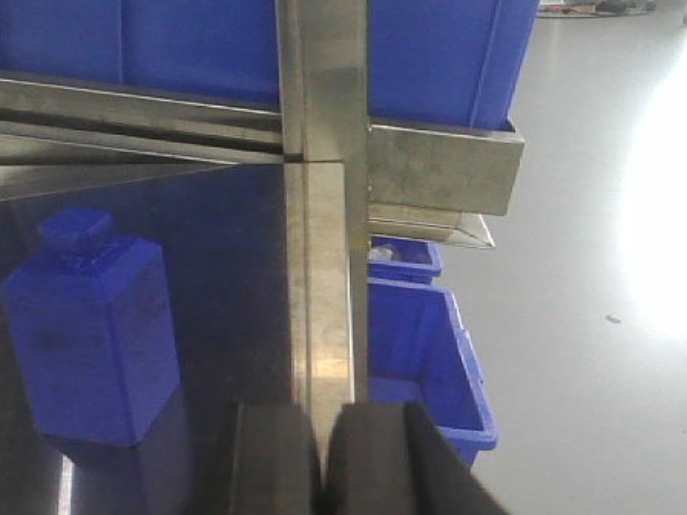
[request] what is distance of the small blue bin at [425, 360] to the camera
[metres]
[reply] 1.226
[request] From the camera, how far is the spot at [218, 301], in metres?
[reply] 0.385
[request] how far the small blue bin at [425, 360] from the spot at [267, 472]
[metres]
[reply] 1.148
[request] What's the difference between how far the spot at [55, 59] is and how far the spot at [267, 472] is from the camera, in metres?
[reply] 0.488
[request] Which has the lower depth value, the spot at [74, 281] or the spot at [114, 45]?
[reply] spot at [74, 281]
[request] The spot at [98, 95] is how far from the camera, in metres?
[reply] 0.573
